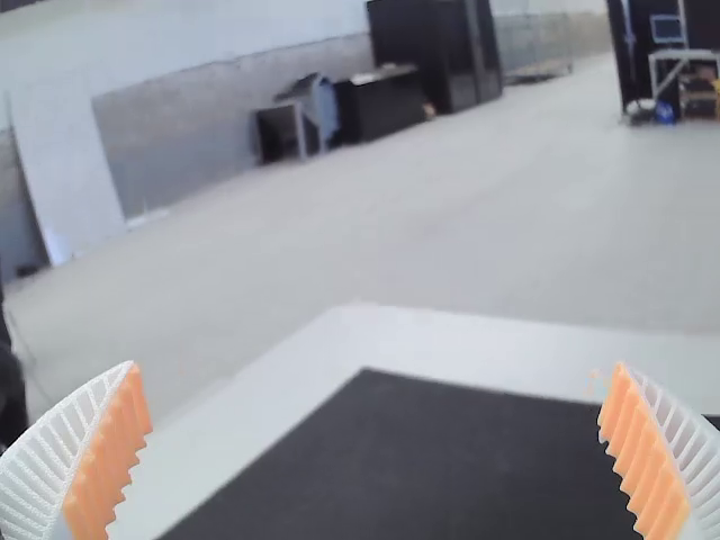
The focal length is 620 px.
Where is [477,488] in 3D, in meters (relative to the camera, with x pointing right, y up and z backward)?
(0.142, -0.268, -0.759)

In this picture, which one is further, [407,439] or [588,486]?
[407,439]

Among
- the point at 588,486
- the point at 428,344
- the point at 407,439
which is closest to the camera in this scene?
the point at 588,486

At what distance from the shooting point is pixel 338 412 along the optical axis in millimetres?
1004

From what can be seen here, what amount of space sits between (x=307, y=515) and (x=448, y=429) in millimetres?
258

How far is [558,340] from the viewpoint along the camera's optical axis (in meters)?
1.089

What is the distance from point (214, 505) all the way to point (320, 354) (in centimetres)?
46.1

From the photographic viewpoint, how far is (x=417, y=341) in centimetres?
119.7

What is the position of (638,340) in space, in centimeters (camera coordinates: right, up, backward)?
(48.8, -10.3, -102.3)

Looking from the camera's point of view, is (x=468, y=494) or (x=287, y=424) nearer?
(x=468, y=494)

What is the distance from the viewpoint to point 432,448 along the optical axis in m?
0.865

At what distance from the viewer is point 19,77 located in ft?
9.851

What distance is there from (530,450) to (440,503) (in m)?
0.156

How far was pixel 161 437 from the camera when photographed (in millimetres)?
1008

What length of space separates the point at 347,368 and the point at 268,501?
1.261 ft

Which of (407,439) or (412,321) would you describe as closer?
(407,439)

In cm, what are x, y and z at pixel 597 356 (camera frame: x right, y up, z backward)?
(39.7, -12.6, -100.5)

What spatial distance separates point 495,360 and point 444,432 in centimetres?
22.6

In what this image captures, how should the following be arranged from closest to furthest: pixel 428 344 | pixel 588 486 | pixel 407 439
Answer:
pixel 588 486
pixel 407 439
pixel 428 344

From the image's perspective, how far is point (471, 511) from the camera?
0.720 meters

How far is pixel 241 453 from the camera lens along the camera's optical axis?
0.931 m

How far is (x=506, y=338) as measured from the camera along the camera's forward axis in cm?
113.7

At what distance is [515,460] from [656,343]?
15.61 inches
